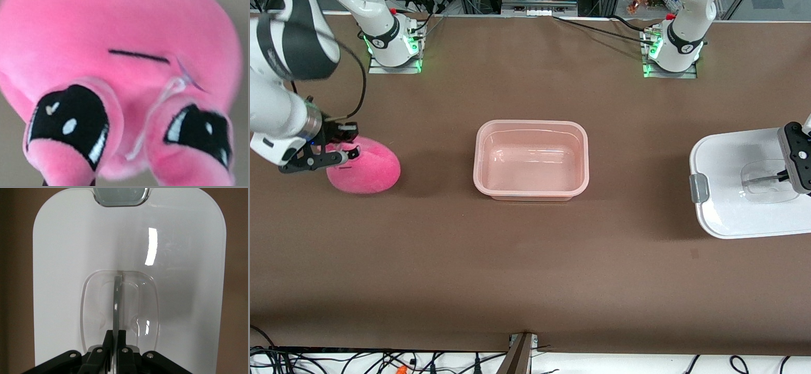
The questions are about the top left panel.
Q1. Estimate the camera's range to the toy at (116, 53). In metres, please. No need to be exact.
A1. That's 0.19 meters.

Q2. What depth would a depth sensor at the camera report for point (180, 151), in metres? No need to be exact.
A2. It's about 0.16 meters away.

Q3. Camera-to-point (68, 153) range, in metres? No need to be exact.
A3. Estimated at 0.13 meters.

Q4. distance camera point (240, 66)
In metres, please. No need to be exact.
A4. Looks like 0.46 meters.

Q5. What's the distance from my viewpoint to point (41, 154), in metres? No need to be exact.
A5. Looks like 0.13 meters.

Q6. Checking: how far is point (51, 153) from my camera right now, in metres? No need to be exact.
A6. Somewhere near 0.13 meters.

Q7. Next, the distance between point (163, 41) and the toy at (116, 53). In metres, please. No need to be exact.
A7. I'd say 0.03 meters.

